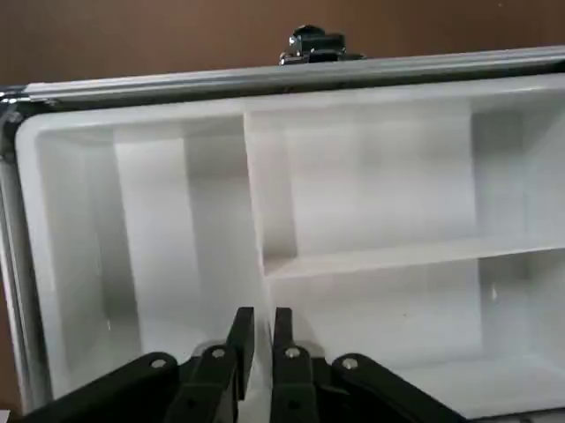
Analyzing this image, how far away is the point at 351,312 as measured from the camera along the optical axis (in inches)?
6.67

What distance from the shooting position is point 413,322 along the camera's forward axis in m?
0.172

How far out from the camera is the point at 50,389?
0.436ft

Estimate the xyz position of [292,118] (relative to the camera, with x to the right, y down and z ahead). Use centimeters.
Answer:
(0.4, -4.1, 14.5)

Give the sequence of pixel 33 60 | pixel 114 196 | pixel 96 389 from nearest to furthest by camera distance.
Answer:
pixel 96 389 → pixel 114 196 → pixel 33 60

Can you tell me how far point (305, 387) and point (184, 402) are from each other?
2.9 cm

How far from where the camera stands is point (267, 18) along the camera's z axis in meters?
0.238

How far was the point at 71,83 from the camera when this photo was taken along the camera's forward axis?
0.123 meters

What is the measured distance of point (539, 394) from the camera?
149 mm

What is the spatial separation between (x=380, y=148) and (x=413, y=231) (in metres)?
0.044

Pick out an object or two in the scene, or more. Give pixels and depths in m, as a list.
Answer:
- white partition (371, 256): 0.165 m

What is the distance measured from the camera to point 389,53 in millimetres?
245

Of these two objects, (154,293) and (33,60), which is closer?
(154,293)

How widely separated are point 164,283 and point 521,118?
19.2 cm

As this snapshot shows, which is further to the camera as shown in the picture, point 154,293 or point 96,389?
point 154,293

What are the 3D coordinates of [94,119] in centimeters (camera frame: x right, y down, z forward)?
(-7.2, -3.7, 12.8)

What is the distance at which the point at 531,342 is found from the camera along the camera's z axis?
173 millimetres

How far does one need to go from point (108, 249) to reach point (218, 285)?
54 mm
